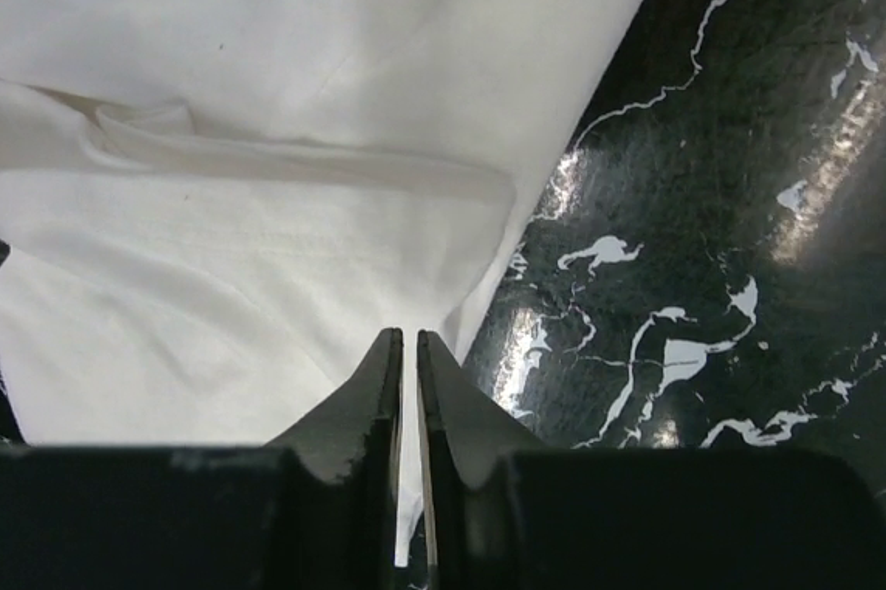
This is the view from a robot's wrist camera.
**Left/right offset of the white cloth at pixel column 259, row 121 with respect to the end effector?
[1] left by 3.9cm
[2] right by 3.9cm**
[1] left by 3.9cm

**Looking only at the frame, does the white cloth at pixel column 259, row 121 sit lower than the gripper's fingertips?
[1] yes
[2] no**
[2] no

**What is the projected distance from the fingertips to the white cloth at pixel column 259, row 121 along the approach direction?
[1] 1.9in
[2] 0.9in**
[1] 1.9in

